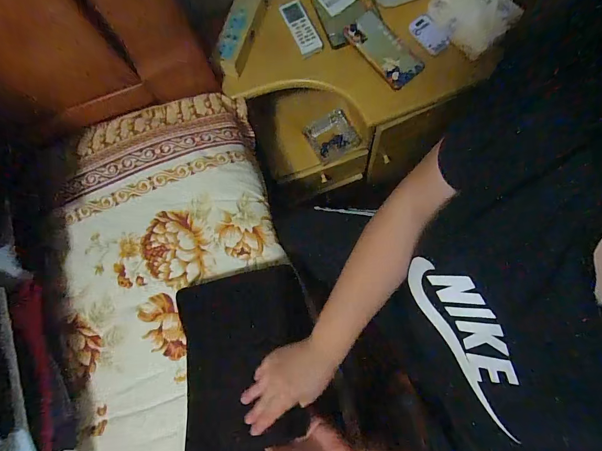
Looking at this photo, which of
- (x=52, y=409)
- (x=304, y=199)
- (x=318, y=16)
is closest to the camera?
(x=52, y=409)

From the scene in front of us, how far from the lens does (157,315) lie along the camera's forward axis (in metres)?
0.561

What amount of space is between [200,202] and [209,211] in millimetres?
23

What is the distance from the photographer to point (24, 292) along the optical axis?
0.538m

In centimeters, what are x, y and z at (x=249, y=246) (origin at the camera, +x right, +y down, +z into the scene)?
(-8.8, 3.8, 57.5)

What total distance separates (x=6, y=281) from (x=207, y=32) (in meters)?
0.545

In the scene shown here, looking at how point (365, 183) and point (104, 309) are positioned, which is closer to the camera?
point (104, 309)

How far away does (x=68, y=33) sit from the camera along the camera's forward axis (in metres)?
0.514

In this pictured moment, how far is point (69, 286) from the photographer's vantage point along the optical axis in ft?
1.914

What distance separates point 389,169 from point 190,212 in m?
0.557

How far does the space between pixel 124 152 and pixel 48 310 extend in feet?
0.981

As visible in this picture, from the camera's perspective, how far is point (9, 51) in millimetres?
525

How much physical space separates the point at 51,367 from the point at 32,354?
36 mm

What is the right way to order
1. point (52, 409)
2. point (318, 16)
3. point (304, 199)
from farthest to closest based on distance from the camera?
point (304, 199), point (318, 16), point (52, 409)

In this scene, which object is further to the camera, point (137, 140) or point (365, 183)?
point (365, 183)

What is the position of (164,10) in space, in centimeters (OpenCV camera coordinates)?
(-23.2, -36.5, 59.3)

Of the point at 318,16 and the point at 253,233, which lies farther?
the point at 318,16

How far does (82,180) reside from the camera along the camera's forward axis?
62.3 cm

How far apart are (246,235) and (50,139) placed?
39.0 centimetres

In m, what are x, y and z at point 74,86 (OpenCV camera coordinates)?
(-0.385, -0.235, 0.588)

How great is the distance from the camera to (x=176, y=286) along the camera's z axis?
56.7 cm

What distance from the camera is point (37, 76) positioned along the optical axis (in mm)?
560

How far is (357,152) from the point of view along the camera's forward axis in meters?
0.816
